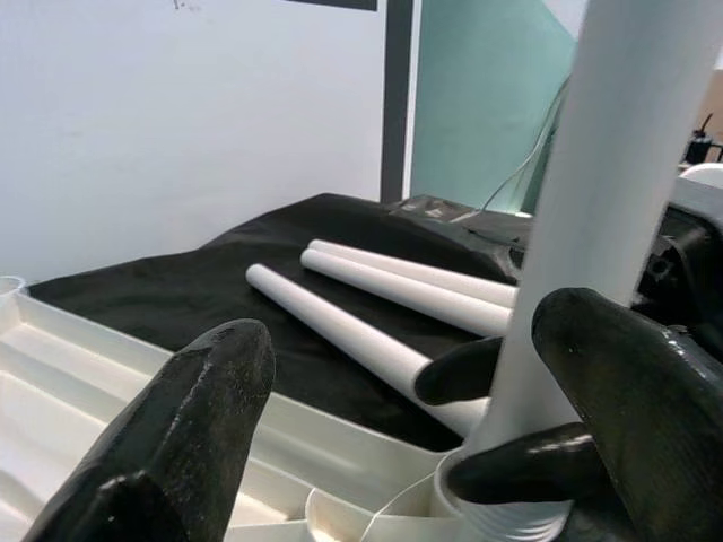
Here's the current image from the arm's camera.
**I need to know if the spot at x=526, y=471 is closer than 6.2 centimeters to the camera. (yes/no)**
no

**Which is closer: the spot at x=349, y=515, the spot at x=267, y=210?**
spot at x=349, y=515

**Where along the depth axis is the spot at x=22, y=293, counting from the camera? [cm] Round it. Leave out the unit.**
44

